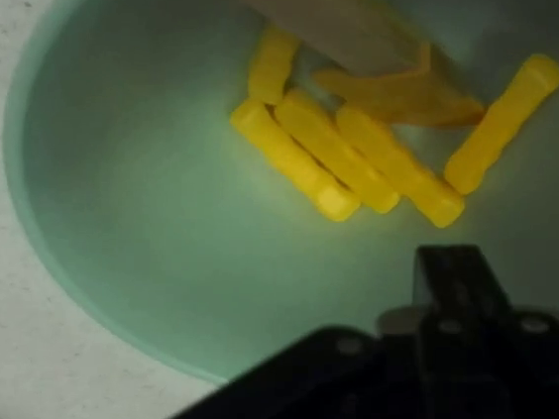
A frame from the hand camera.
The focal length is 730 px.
Which one is more distant from the lens: point column 198, row 77 or point column 391, row 330?
(A) point column 391, row 330 (B) point column 198, row 77
Answer:
(B) point column 198, row 77
Tell me the distance from the viewpoint to the yellow sticks at column 293, row 159.
(A) 238 millimeters (B) 367 millimeters
Answer:
(A) 238 millimeters
At what distance from the camera does point column 44, row 210 appear?
(A) 176 millimeters (B) 83 millimeters (C) 374 millimeters (D) 39 millimeters
Answer:
(A) 176 millimeters
How far is point column 398, row 227 to the yellow sticks at column 293, row 159?
(A) 86 millimeters (B) 44 millimeters (C) 167 millimeters (D) 324 millimeters
Answer:
(B) 44 millimeters
Which of these two is further from the camera: point column 150, row 155, point column 398, row 227?
(A) point column 398, row 227 (B) point column 150, row 155
Answer:
(A) point column 398, row 227
how far between point column 391, row 330 and point column 292, row 114
(A) 185 millimeters (B) 545 millimeters (C) 317 millimeters (D) 108 millimeters
Answer:
(D) 108 millimeters
Find the distance between point column 292, row 114 and the camera.
(A) 146 millimeters (B) 231 millimeters
Answer:
(B) 231 millimeters
